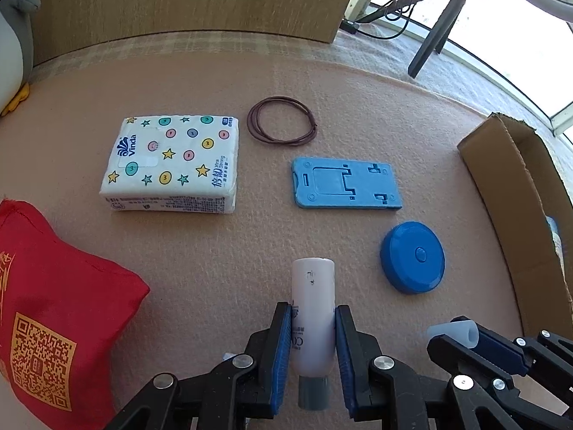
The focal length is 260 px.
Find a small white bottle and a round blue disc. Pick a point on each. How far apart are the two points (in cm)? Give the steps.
Small white bottle: at (312, 350), depth ≈ 10.8 cm
Round blue disc: at (412, 256), depth ≈ 16.3 cm
Difference across the image ≈ 7.5 cm
Depth difference = 16.3 - 10.8 = 5.5 cm
Distance = sqrt(difference across the image^2 + depth difference^2) = sqrt(7.5^2 + 5.5^2) = 9.3 cm
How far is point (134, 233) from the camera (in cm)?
12.4
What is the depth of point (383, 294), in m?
0.162
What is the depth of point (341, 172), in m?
0.174
